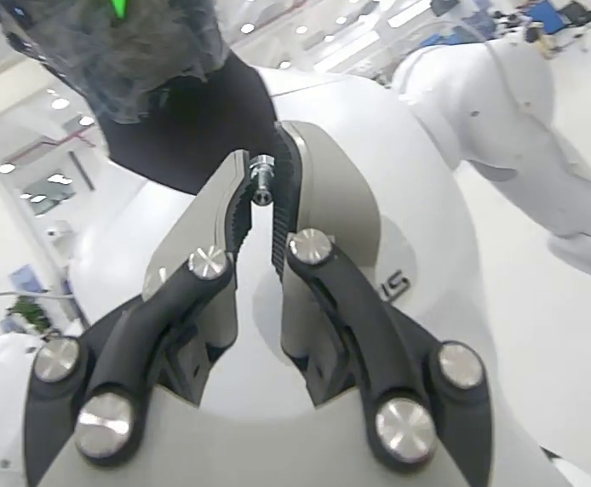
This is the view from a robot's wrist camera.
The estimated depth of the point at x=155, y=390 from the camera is 7.0cm.
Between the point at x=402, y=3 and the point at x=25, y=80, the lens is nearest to the point at x=25, y=80.
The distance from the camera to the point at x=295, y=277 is 8.9cm.
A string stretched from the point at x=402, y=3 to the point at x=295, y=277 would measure 544.1cm.
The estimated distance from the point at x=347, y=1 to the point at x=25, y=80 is 385.3cm.
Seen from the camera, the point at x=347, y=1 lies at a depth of 435.1cm.
